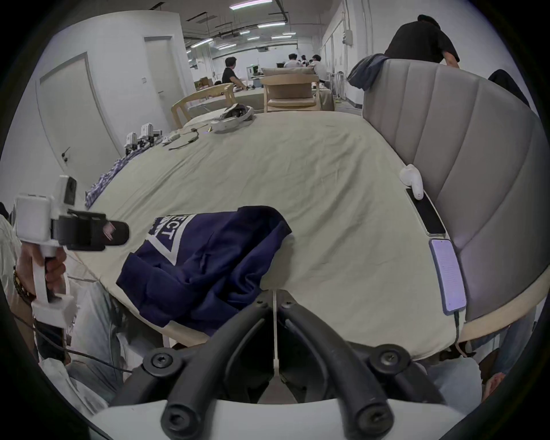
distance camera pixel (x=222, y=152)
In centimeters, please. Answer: Looks like 55.5 cm.
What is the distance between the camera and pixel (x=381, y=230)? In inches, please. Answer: It's 11.0 in away.
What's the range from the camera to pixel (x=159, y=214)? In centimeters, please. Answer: It's roughly 38.1 cm from the lens.
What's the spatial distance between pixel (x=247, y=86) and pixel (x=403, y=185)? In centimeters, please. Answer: Estimated: 302.7 cm.
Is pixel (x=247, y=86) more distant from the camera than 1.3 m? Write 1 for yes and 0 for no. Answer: 1
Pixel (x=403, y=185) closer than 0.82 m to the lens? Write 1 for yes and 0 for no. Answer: 1
